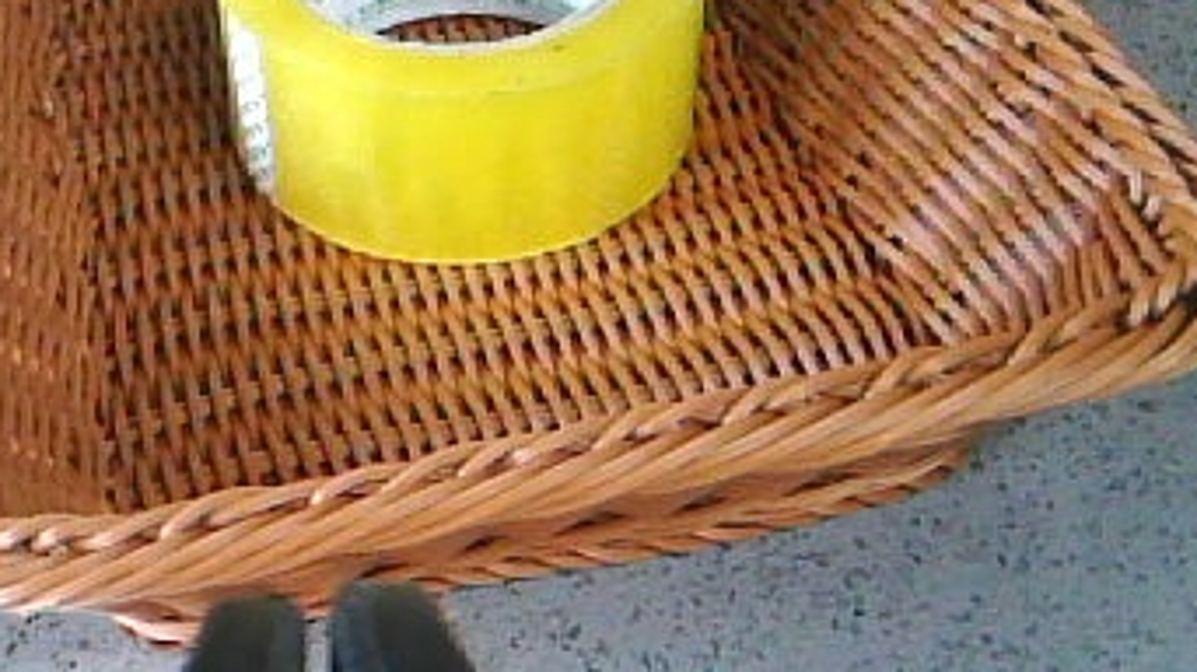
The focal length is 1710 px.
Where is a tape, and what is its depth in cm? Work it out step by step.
Pixel: (505, 148)
Endpoints: (225, 38), (698, 38)
Size in the image = 698 - 225 = 473 px
Real size: about 10.1 cm
Distance from the camera = focal length * real size / size in the image = 1710 * 10.1 / 473 = 36.5 cm
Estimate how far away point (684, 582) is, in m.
0.33
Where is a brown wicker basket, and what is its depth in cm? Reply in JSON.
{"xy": [138, 404], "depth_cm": 35.4}
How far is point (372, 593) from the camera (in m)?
0.11
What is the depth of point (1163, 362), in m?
0.27
